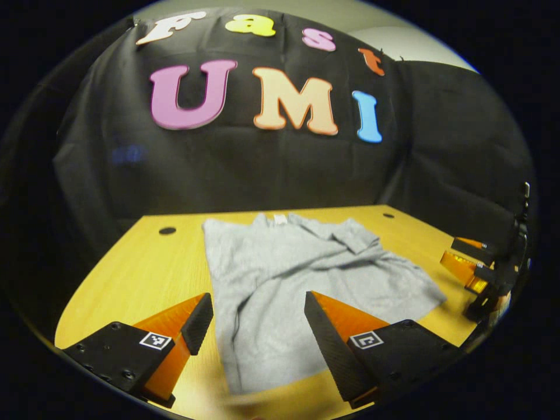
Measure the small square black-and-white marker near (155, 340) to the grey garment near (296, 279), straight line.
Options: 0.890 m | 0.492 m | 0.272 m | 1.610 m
0.272 m
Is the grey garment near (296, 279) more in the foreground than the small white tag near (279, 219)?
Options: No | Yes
Yes
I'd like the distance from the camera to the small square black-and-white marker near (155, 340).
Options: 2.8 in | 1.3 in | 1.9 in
1.9 in
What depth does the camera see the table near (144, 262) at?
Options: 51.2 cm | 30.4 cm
30.4 cm
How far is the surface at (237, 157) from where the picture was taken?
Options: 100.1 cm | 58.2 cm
58.2 cm
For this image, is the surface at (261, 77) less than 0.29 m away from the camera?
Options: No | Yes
No
